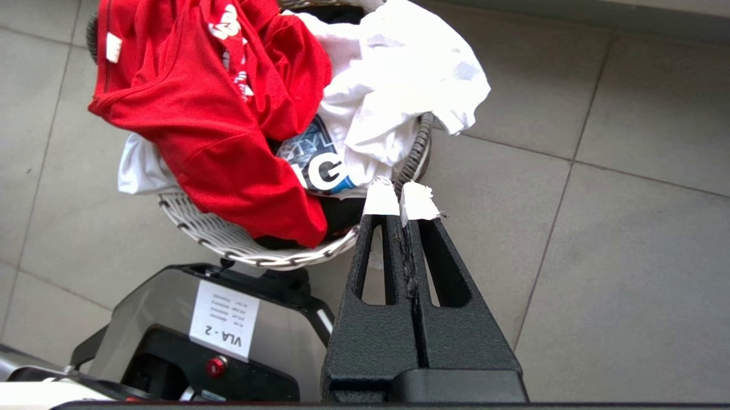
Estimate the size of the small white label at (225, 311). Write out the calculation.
Real size ≈ 9.4 cm
Edge pixels: (217, 351), (230, 289)
Size in the image = √((230 - 217)² + (351 - 289)²) = 63 px
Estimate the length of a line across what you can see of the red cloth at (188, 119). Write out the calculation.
Real size ≈ 21.7 cm
Edge pixels: (104, 117), (308, 124)
Size in the image = √((308 - 104)² + (124 - 117)²) = 204 px
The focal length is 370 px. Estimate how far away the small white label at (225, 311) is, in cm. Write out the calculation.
Depth = focal length × real size / size in the image = 370 × 9.4 / 63 = 55.2 cm
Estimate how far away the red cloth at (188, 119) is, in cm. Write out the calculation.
Depth = focal length × real size / size in the image = 370 × 21.7 / 204 = 39.4 cm
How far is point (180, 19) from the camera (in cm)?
41.6
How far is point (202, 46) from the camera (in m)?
0.386
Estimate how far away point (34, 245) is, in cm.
98.5
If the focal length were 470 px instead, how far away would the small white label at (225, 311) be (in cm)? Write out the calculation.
Depth = focal length × real size / size in the image = 470 × 9.4 / 63 = 70.1 cm
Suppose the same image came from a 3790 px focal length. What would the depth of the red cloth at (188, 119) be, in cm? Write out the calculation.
Depth = focal length × real size / size in the image = 3790 × 21.7 / 204 = 403.2 cm
